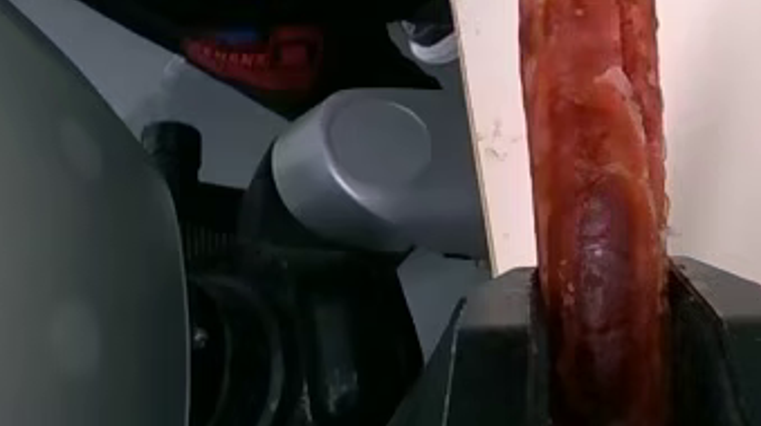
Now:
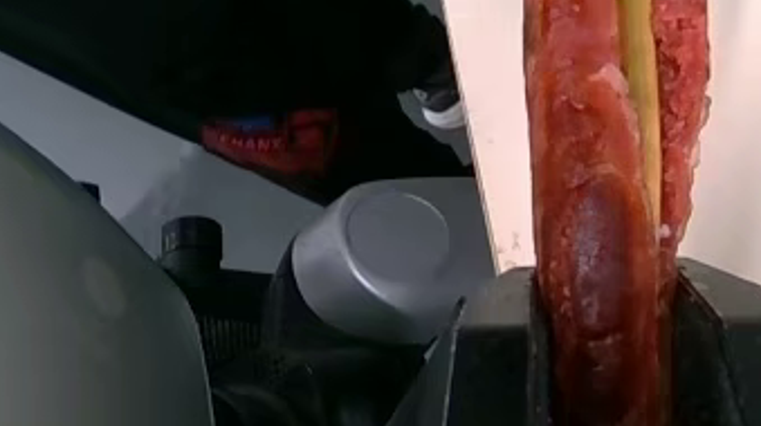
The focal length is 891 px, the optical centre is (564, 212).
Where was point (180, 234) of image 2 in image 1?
[159, 138]
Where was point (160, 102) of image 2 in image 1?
[141, 7]
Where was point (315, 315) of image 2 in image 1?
[293, 217]
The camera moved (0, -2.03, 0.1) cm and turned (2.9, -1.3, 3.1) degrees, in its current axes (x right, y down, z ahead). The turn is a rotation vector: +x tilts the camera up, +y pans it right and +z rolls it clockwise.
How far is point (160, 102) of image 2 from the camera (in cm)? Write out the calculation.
Match in image 1: (141, 7)
Lens distortion: small
Corrected for the turn = (141, 7) rotated by (-2.9, 1.3, -3.1) degrees = (160, 78)
Parallax in y = 78 - 102 = -24 px
Pixels from centre = 78 - 212 = -134 px
Depth = (focal length * move down - pixels from centre * move ahead) / parallax = (891 * (-2.03) - (-134) * 0.1) / (-24) = (-1808.73 - (-13.4)) / (-24) = -1795.33 / (-24) = 74.8 cm
